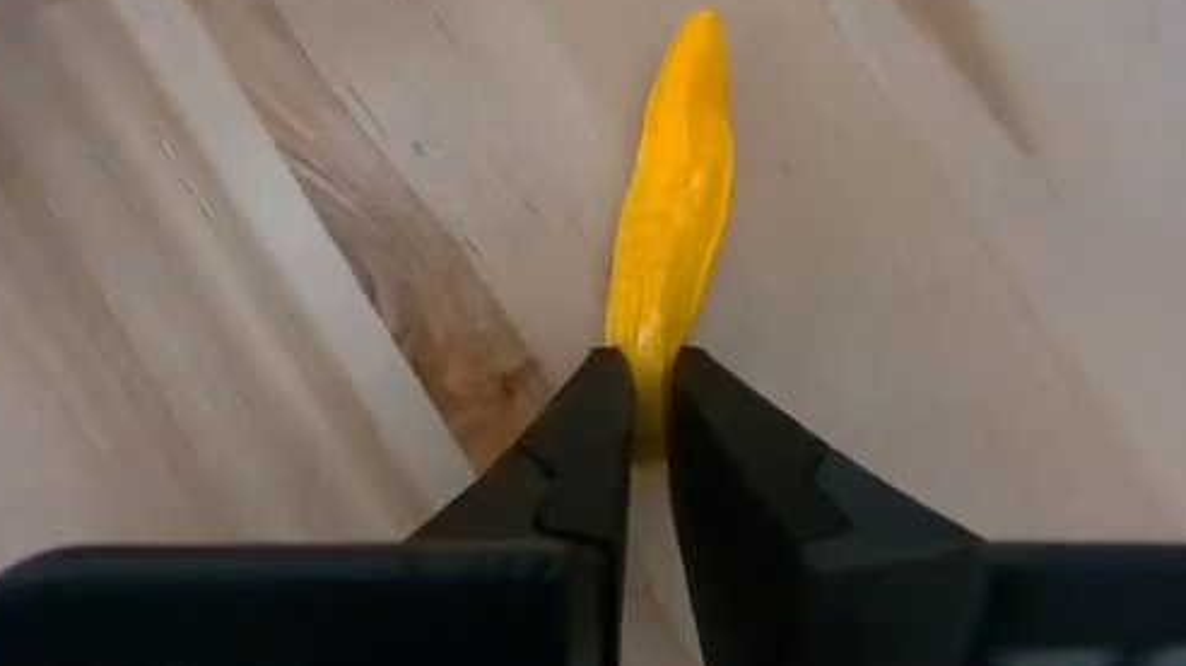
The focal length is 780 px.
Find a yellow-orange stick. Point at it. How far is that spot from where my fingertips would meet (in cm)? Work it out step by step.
Where the fingertips would meet: pixel (661, 389), depth ≈ 11.0 cm
Yellow-orange stick: pixel (683, 177), depth ≈ 11.3 cm
Forward = object depth - fingertip depth = 11.3 - 11.0 = 0.3 cm
Right of the fingertips ≈ 0.4 cm
Down from the fingertips ≈ -3.0 cm
Distance = √(forward² + right² + down²) = √(0.3² + 0.4² + (-3.0)²) = 3.0 cm
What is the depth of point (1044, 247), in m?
0.131
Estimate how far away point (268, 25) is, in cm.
11.7
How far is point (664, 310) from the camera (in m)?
0.109
